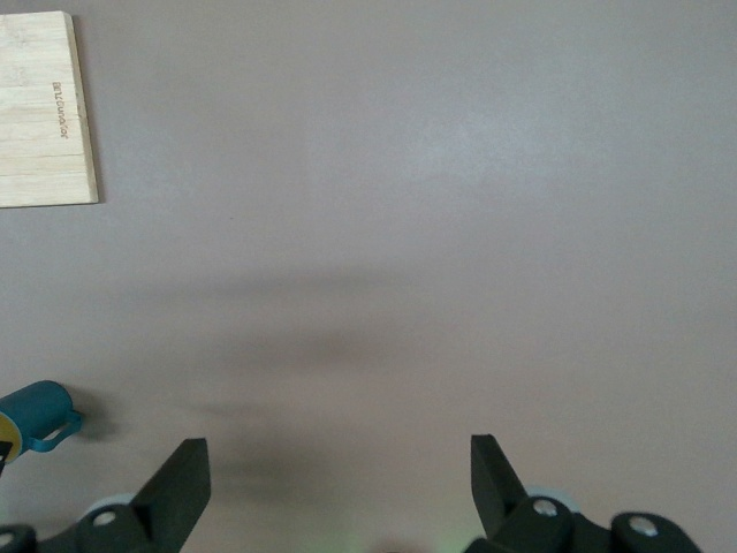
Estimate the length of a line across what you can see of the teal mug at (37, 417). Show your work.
Real size ≈ 9.5 cm
Endpoints: (29, 386), (46, 451)
Apparent size = √((46 - 29)² + (451 - 386)²) = 67 px
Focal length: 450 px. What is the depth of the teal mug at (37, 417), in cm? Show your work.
Depth = focal length · real size / apparent size = 450 · 9.5 / 67 = 63.8 cm
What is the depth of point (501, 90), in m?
0.554
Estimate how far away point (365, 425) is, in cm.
64.5
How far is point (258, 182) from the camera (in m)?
0.594
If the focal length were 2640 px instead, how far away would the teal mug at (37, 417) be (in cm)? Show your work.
Depth = focal length · real size / apparent size = 2640 · 9.5 / 67 = 374.3 cm
